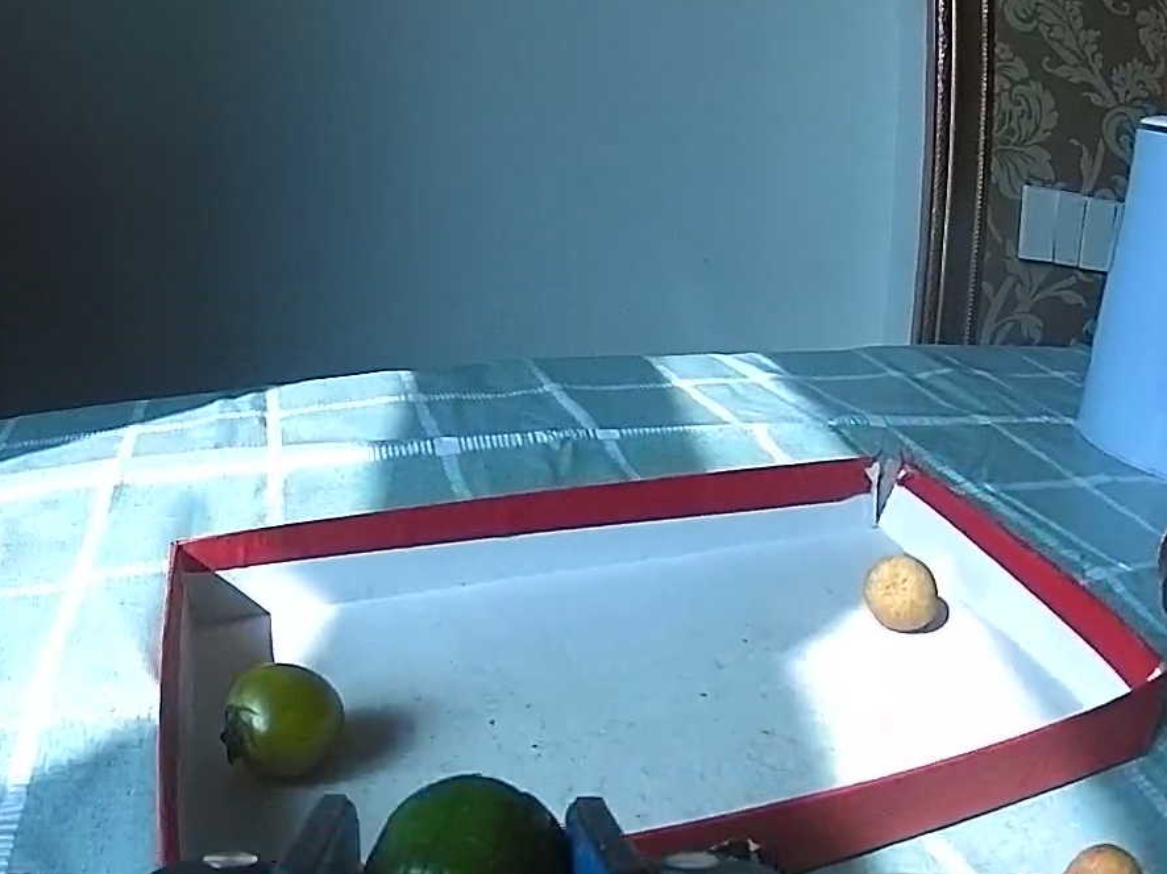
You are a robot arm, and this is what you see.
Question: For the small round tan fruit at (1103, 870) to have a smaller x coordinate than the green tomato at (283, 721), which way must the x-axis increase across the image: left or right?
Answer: Left.

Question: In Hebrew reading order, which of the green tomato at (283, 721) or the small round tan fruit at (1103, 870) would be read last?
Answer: The green tomato.

